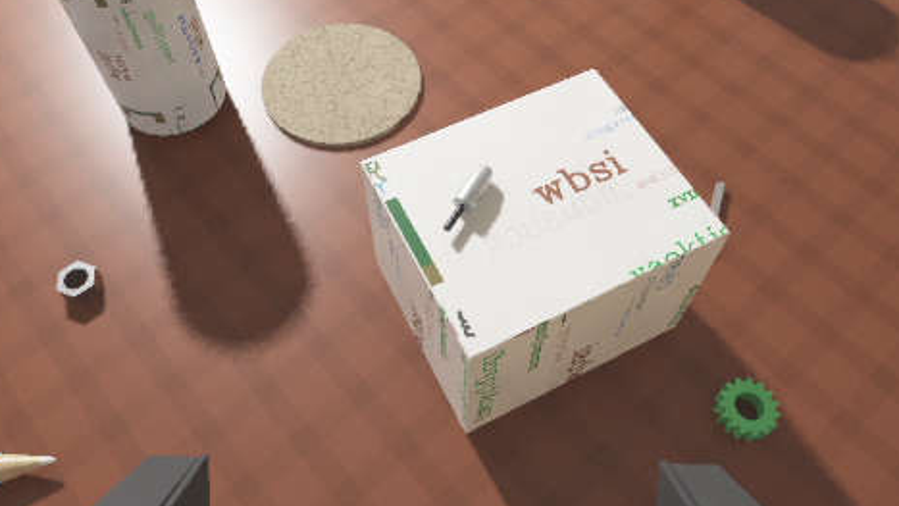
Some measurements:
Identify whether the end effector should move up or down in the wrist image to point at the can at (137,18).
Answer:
up
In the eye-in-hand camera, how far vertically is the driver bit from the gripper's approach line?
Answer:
up: 0.8 cm
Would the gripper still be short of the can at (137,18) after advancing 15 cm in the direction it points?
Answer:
yes
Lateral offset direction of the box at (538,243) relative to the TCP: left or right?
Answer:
right
